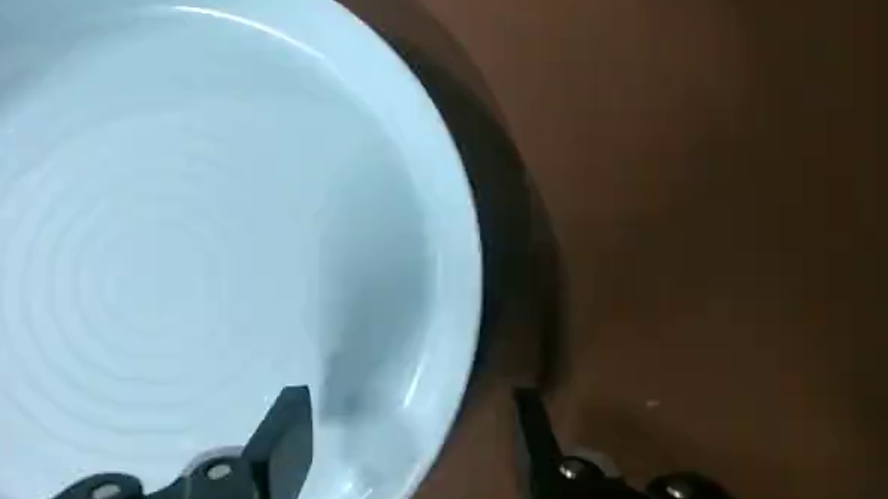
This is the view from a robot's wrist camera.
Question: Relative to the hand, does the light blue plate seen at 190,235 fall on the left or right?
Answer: left

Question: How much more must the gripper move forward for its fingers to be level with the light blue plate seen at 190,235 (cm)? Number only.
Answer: 1.1

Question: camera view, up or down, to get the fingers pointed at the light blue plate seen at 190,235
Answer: up

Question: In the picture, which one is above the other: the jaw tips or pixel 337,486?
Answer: the jaw tips

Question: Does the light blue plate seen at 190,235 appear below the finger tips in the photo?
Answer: no

